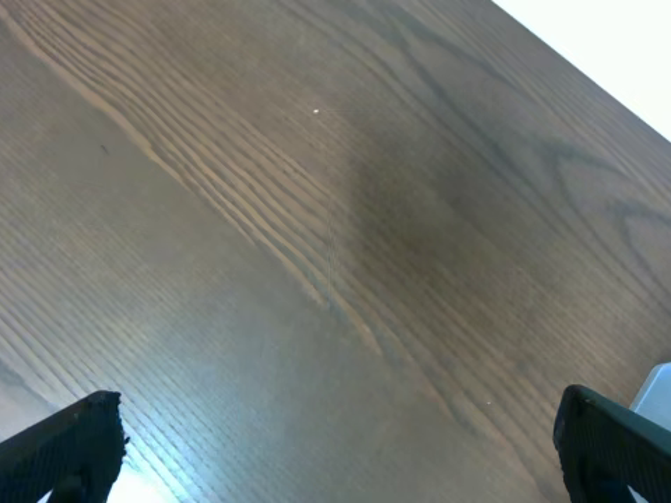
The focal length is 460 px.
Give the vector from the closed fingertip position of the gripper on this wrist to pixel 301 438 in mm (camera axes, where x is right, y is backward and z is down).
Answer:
(-24, -253, 110)

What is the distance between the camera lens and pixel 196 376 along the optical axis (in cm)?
34.8

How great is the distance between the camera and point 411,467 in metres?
0.354

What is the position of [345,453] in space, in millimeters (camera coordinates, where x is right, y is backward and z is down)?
(8, -350, 156)

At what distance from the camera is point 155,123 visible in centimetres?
39.0

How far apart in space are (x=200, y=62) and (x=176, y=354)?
258 mm

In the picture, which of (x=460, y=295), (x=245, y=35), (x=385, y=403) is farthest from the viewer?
(x=245, y=35)

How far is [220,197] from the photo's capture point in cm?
38.3

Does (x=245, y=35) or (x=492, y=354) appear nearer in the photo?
(x=492, y=354)

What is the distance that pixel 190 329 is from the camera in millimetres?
356

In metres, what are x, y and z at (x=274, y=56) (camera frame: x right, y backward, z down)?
(-0.057, -0.420, -0.181)

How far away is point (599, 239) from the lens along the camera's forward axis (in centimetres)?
42.0

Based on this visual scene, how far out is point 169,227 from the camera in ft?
1.218

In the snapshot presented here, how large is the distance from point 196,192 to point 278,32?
6.88 inches

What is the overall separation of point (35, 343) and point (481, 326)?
13.98 inches

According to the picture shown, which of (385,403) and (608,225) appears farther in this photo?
(608,225)

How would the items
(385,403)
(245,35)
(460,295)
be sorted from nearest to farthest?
(385,403)
(460,295)
(245,35)

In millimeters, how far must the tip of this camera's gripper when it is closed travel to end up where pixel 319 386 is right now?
273

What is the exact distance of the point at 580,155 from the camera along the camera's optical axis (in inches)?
17.26

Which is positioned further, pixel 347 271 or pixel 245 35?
pixel 245 35

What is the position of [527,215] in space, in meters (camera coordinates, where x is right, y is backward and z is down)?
(0.176, -0.416, -0.033)

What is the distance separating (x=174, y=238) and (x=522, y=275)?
0.301 metres

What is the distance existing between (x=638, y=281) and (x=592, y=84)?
0.660ft

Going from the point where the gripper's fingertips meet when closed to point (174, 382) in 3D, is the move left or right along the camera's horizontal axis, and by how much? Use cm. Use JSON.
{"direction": "left", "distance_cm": 12.2}

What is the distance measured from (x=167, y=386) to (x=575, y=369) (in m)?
0.338

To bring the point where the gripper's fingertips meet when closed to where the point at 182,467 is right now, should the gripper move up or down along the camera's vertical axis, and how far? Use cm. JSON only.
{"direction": "down", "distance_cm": 12.6}

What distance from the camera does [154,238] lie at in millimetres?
368
